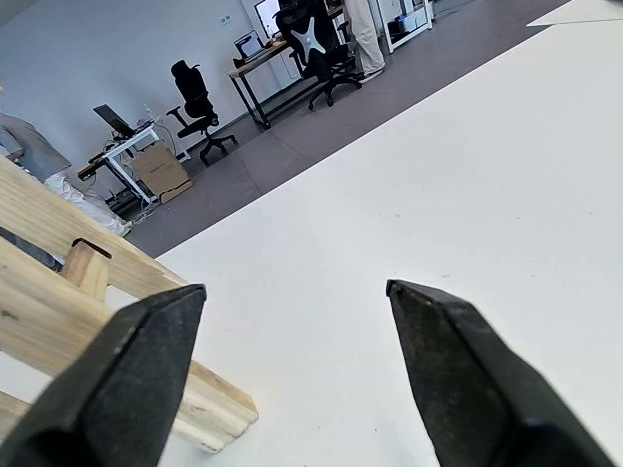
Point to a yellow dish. No yellow dish in view, so I can't say.
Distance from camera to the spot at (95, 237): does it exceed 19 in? no
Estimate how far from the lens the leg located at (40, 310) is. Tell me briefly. 4.6 in from the camera.
